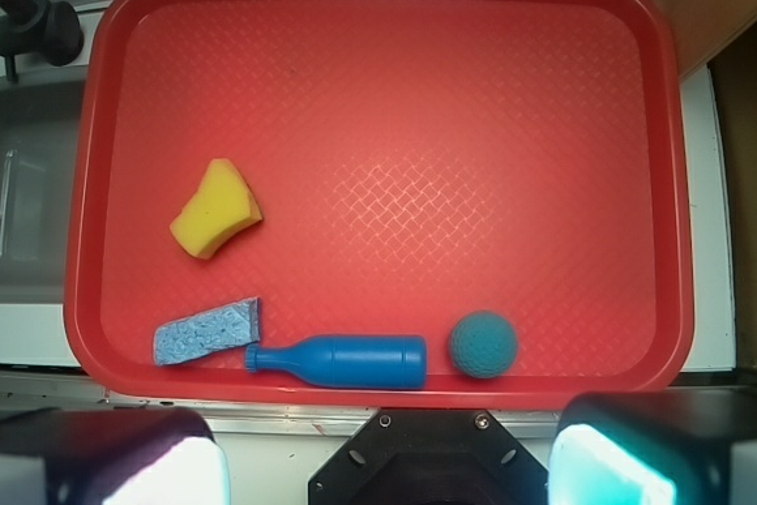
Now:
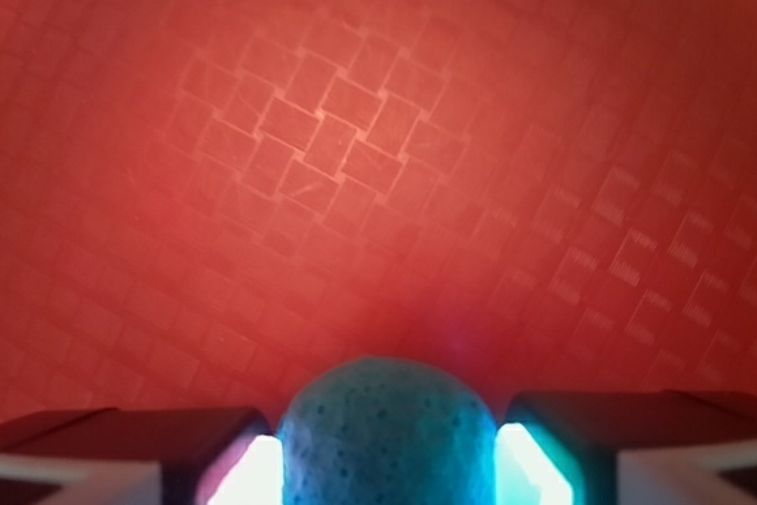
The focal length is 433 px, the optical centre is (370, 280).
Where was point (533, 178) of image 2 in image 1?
[527, 275]
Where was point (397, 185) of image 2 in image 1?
[491, 265]
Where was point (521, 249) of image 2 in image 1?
[518, 293]
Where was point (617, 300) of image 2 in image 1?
[540, 315]
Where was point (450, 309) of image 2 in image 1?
[495, 302]
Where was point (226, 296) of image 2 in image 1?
[436, 279]
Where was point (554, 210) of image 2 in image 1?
[530, 285]
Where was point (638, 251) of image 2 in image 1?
[550, 303]
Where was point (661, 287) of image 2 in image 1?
[554, 316]
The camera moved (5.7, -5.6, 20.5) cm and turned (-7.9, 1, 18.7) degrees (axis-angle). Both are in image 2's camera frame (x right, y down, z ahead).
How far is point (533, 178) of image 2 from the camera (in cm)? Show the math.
Match in image 1: (527, 275)
Lens distortion: small
With the camera's turn undone = (527, 275) rotated by (7.9, -1, -18.7) degrees = (502, 166)
Shift in x = 502 − 533 = -31 px
Pixels from centre = 502 − 370 = 132 px
Depth = (focal length × move right − pixels from centre × move ahead) / shift = (433 × 5.7 − 132 × 20.5) / (-31) = (2468.1 − 2706) / (-31) = -237.9 / (-31) = 7.7 cm
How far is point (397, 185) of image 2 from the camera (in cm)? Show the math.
Match in image 1: (491, 265)
Lens distortion: small
With the camera's turn undone = (491, 265) rotated by (7.9, -1, -18.7) degrees = (464, 168)
Shift in x = 464 − 397 = 67 px
Pixels from centre = 464 − 370 = 94 px
Depth = (focal length × move right − pixels from centre × move ahead) / shift = (433 × 5.7 − 94 × 20.5) / 67 = (2468.1 − 1927) / 67 = 541.1 / 67 = 8.1 cm
